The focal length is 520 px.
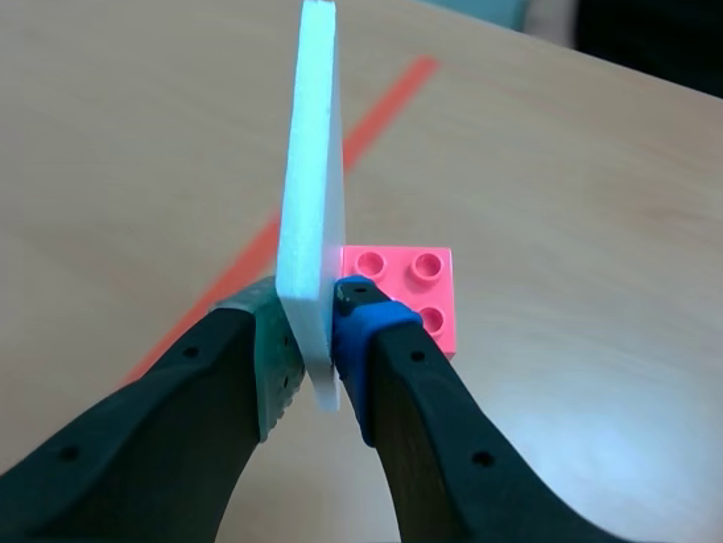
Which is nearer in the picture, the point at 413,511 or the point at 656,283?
the point at 413,511

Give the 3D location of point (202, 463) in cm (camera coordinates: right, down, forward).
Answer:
(-2.6, 3.2, 8.4)

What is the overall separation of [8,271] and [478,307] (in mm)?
289

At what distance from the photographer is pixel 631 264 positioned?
35.6 cm

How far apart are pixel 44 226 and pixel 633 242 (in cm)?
40.4

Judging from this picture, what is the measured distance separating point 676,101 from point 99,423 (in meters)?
0.553

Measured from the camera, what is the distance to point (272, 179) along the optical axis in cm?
37.5

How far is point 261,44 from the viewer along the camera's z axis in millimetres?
475

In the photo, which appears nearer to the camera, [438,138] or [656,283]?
[656,283]

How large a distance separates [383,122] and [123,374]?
0.272 meters

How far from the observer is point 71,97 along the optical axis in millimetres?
412

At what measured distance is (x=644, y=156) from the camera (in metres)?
0.425

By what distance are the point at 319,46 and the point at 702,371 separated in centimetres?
32.8

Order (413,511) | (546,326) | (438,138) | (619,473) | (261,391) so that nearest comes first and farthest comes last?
(413,511), (261,391), (619,473), (546,326), (438,138)

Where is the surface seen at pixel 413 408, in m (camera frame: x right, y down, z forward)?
(0.008, 0.020, 0.074)

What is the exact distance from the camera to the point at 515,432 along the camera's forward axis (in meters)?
0.280

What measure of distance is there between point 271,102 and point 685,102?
1.246ft

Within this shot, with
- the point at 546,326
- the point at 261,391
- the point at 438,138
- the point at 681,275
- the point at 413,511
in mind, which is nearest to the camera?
the point at 413,511

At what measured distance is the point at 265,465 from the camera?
25.8cm

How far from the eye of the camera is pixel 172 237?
1.105 ft

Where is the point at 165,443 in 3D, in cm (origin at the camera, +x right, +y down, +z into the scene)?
(-2.8, 2.4, 7.3)

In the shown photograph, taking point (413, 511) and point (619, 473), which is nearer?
point (413, 511)

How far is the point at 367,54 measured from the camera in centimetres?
47.9
